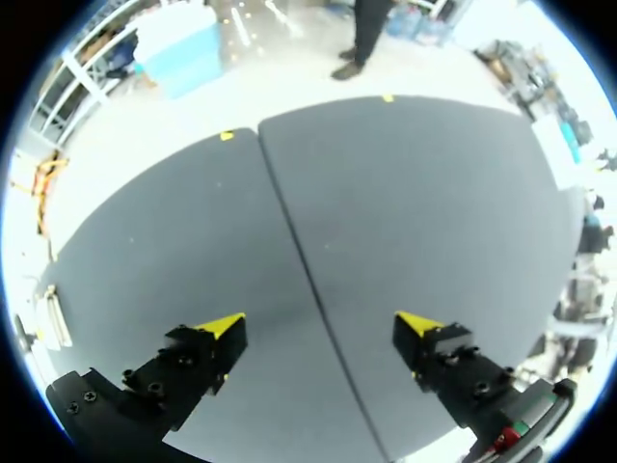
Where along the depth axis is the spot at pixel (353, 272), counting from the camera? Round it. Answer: About 24cm.
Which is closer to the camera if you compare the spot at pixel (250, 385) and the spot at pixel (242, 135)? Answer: The spot at pixel (250, 385).
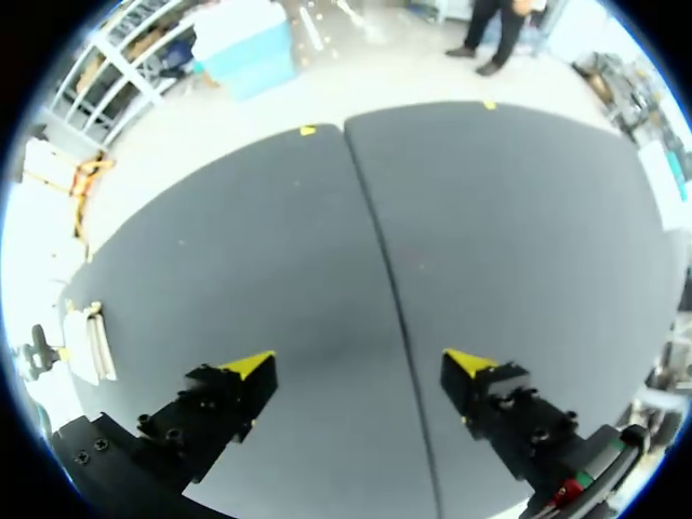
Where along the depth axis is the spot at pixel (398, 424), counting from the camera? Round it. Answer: About 20cm.
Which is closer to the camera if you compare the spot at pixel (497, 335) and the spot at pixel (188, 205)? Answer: The spot at pixel (497, 335).
